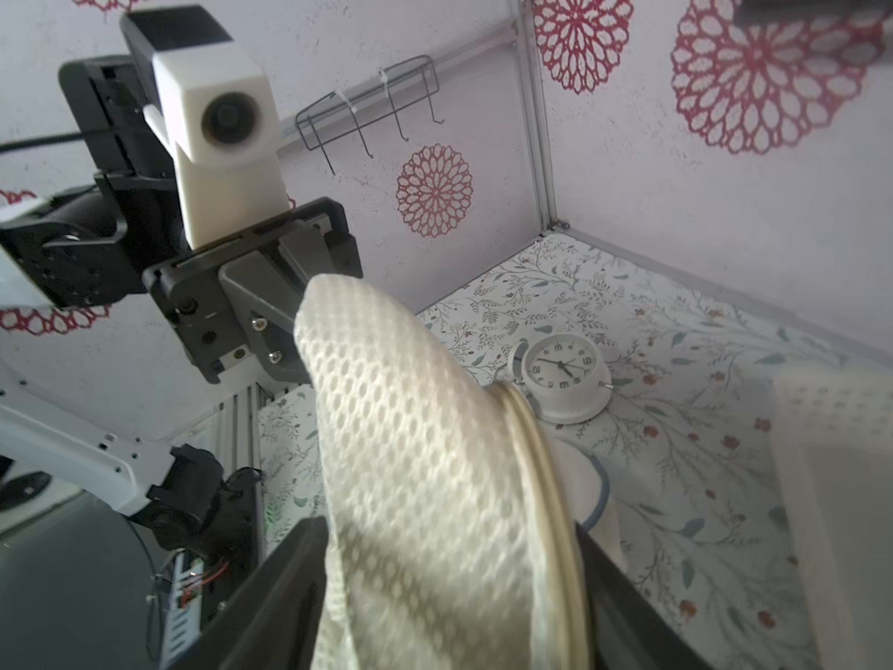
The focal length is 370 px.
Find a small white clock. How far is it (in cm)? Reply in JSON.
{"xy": [561, 372], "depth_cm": 49.0}
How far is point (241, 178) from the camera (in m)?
0.17
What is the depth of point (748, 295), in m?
0.55
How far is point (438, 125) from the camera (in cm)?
70.9
